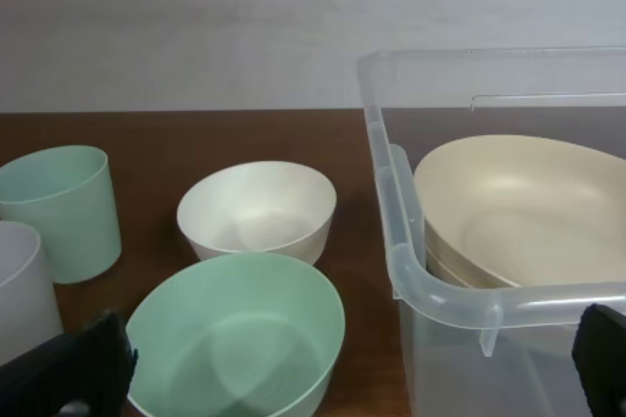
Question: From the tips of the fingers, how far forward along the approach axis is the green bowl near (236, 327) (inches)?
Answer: ~6.2 in

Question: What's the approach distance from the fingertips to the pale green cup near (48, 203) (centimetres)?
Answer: ~18.9 cm

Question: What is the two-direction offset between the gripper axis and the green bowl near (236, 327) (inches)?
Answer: Left: 3.1 in; down: 6.1 in

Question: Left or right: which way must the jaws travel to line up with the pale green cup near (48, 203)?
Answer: Left

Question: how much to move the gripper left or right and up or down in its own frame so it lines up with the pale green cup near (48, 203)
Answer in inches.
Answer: Left: 7.9 in; down: 3.2 in

